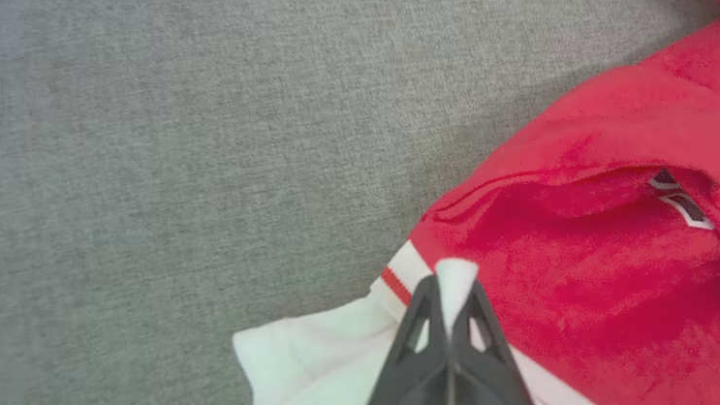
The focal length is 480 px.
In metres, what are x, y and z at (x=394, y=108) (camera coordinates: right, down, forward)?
(0.013, -0.036, 0.184)

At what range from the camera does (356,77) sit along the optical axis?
18.6cm

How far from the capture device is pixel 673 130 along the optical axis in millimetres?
141

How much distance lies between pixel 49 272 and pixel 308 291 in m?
0.08

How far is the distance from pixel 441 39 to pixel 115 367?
164 mm

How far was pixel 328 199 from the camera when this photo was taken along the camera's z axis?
178 mm

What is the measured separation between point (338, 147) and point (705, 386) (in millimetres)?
148

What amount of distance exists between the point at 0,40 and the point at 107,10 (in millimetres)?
37

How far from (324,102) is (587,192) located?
10.2 cm

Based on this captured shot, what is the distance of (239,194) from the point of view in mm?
179

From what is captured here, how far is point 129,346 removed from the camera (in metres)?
0.17

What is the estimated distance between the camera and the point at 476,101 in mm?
185

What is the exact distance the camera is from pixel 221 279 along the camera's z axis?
17.4 cm

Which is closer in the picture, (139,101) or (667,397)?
(667,397)

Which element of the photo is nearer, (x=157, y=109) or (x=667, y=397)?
(x=667, y=397)

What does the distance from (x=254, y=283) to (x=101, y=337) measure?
5.1 cm

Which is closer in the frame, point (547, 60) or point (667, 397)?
point (667, 397)

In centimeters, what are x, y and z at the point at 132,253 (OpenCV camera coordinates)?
(-7.5, 1.7, 17.6)

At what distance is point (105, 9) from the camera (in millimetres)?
191

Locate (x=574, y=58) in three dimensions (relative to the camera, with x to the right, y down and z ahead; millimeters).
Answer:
(89, -61, 189)

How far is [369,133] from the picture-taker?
182 mm
